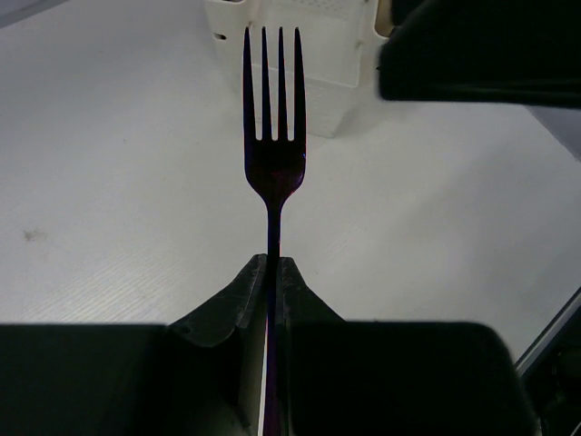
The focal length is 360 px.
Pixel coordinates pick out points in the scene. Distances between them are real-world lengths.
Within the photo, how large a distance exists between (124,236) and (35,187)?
0.370 feet

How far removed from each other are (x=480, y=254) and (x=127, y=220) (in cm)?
41.5

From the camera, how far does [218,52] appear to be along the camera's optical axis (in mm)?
390

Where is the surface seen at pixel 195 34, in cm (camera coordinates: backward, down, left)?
(-46.8, -25.2, 12.1)

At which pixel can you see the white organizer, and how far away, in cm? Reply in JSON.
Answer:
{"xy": [329, 65], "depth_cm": 47.7}

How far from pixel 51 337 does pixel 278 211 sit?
0.359 ft

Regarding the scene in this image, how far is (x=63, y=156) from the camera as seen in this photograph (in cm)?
39.6

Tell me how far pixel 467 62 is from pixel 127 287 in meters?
0.368

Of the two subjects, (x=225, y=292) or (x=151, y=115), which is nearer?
(x=225, y=292)

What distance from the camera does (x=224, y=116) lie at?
0.438 meters

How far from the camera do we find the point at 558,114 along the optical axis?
0.515 m

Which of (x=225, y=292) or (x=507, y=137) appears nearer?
(x=225, y=292)

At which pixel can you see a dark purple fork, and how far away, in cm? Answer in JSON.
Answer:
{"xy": [275, 163], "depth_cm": 13.5}

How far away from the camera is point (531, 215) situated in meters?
0.457

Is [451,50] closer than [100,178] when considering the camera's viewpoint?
Yes

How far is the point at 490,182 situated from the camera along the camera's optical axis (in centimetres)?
46.3

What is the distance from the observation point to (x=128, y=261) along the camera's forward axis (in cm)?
37.3

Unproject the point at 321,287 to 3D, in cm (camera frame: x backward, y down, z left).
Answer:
(-39.3, 7.0, -3.9)

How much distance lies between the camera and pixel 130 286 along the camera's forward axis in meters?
0.366
